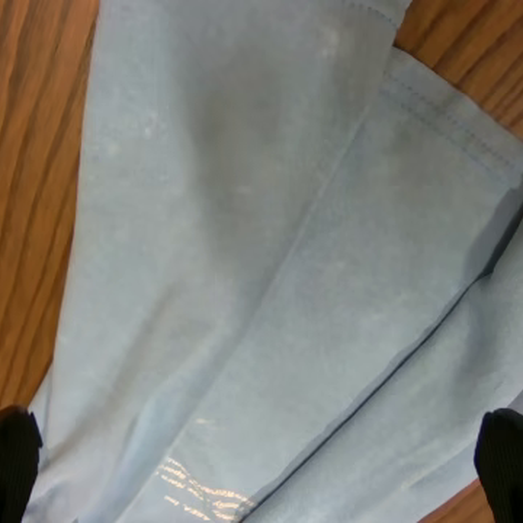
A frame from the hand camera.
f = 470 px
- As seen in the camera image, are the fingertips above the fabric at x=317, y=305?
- no
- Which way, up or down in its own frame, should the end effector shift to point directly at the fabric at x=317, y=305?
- down
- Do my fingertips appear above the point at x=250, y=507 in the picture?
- yes
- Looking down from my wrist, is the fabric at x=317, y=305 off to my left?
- no
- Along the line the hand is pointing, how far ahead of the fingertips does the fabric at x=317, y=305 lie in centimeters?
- approx. 11 centimeters
